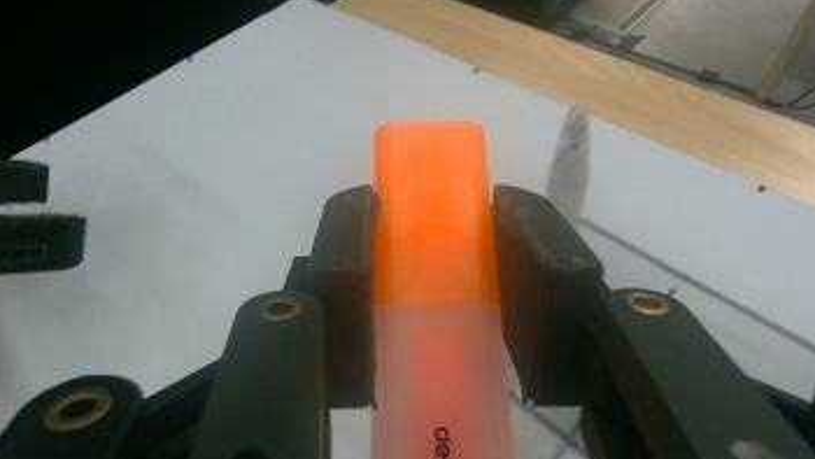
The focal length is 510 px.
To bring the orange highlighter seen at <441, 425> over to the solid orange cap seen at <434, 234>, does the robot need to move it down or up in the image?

Up.

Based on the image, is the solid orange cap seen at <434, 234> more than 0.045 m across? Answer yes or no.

No.

